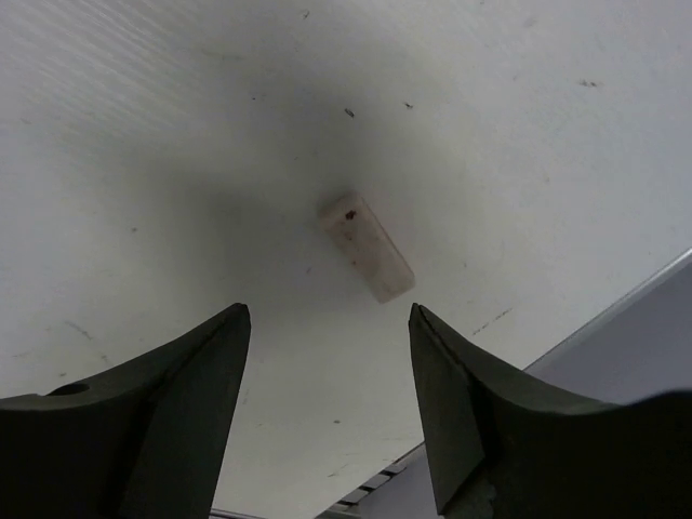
* **camera depth of the small beige eraser @ x=349, y=222:** 17.1 cm
* **the small beige eraser @ x=349, y=222 real width:** 2.0 cm
